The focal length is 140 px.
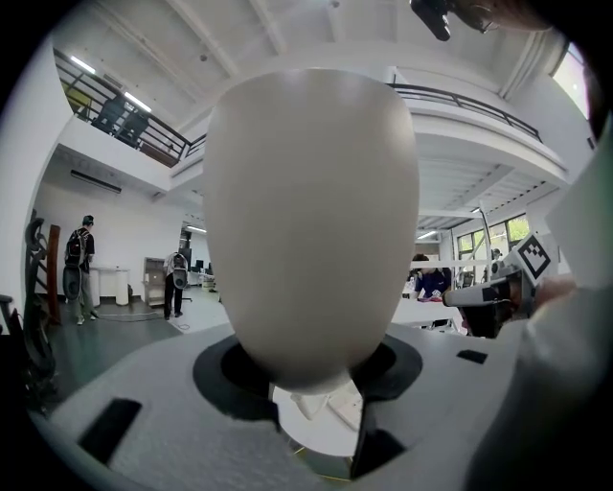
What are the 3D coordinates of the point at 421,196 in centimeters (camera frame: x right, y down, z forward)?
(252.8, -104.6, 256.9)

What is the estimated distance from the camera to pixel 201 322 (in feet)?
8.418

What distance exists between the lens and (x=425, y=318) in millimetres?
856

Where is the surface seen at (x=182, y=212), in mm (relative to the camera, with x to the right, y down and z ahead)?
(-3621, -928, 3428)

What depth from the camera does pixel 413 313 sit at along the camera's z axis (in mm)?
959

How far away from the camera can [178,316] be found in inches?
98.65

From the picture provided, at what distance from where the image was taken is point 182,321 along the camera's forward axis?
7.747 ft

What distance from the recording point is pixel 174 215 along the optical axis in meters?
3.170

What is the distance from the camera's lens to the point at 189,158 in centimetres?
182.8

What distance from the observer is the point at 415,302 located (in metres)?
1.252

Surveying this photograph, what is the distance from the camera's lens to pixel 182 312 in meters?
2.824
